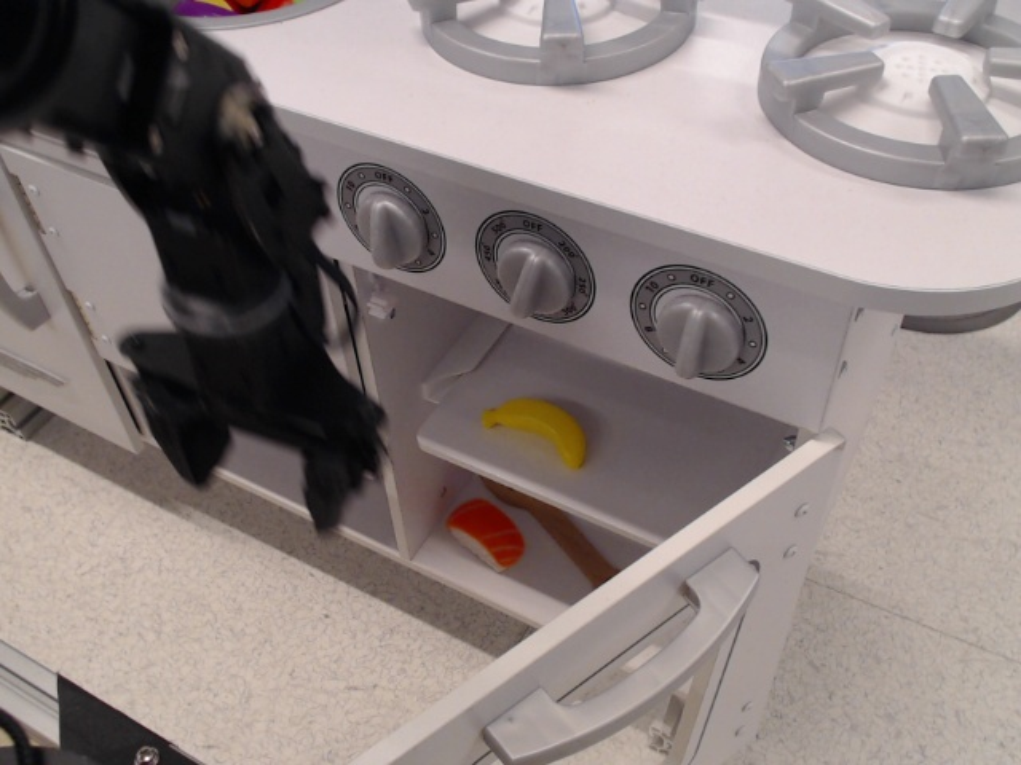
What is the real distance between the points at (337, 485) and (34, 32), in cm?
20.0
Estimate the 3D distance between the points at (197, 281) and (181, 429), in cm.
8.8
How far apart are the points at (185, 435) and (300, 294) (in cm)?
8.1
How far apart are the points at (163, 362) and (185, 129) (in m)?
0.136
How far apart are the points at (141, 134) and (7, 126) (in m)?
0.045
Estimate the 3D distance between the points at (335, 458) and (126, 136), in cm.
14.5
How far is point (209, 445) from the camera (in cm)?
38.5
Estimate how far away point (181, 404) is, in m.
0.355
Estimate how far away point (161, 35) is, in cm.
22.1
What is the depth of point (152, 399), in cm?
35.2
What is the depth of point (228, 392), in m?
0.330
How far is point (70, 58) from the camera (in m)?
0.177
